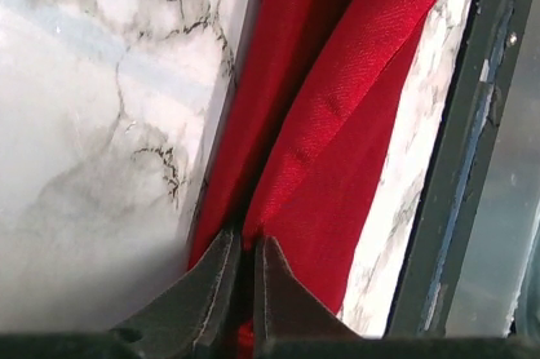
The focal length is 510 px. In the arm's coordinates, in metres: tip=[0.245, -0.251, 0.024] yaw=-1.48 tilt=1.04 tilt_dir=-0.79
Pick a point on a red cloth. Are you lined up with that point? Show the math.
Red cloth: at (321, 114)
Spot straight below the gripper: (227, 240)
Offset right in the image ≈ 0.010 m
Offset up in the image ≈ 0.040 m
Image right, in the arm's axes = (cos(yaw), sin(yaw)) = (cos(-1.48), sin(-1.48)) = (0.091, -0.996)
Image up, in the arm's axes = (-sin(yaw), cos(yaw)) = (0.996, 0.091)
Move = offset right × image right + offset up × image up = 0.010 × (0.091, -0.996) + 0.040 × (0.996, 0.091) = (0.041, -0.006) m
New position = tip + move = (0.245, -0.251) + (0.041, -0.006) = (0.286, -0.257) m
Length of the move = √(0.041² + (-0.006)²) = 0.041 m
Lined up (within 0.02 m)? 0.041 ≥ 0.02, so no
